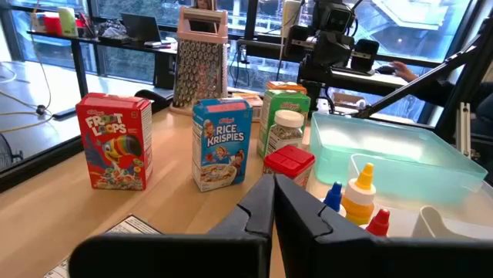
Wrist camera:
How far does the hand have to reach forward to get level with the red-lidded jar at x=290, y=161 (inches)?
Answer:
7.3
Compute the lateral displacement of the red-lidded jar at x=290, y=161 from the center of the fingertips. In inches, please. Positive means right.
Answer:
+1.6
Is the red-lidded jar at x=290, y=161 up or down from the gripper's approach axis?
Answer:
down
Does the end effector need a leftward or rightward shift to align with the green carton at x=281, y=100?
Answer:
right
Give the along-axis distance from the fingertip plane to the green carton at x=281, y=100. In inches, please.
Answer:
13.0
